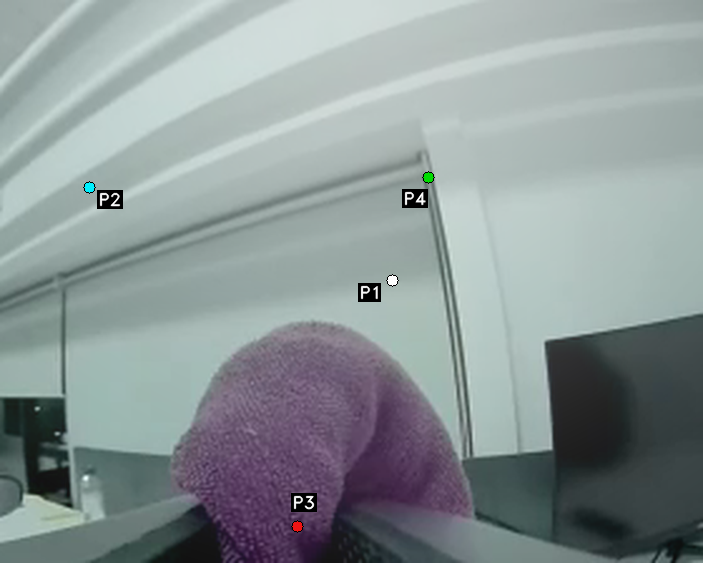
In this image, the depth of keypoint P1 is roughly 1.106 m.
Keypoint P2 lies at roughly 1.248 m from the camera.
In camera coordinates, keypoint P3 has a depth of 0.076 m.
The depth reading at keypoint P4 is 1.105 m.
